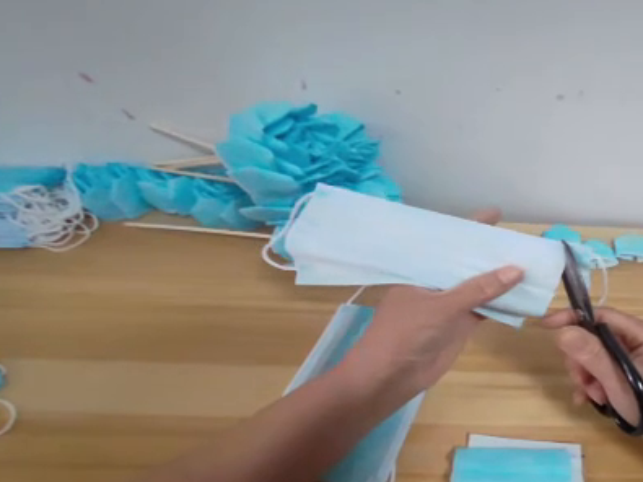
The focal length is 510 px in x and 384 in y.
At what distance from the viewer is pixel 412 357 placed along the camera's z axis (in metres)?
0.271

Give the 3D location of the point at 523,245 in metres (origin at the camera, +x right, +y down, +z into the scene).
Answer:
(0.113, -0.001, 0.285)

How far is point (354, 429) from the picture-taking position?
0.273 m

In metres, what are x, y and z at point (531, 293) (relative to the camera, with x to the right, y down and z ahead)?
(0.118, 0.036, 0.279)

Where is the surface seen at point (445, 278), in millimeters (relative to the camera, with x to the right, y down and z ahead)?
(70, 26, 298)

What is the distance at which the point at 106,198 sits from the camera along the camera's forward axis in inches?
20.68

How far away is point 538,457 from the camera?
0.271m

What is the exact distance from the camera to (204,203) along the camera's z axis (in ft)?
1.649

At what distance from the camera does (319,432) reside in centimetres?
26.0

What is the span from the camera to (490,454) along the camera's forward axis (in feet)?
0.926

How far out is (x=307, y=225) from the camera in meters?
0.338

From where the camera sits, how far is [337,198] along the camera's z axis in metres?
0.333
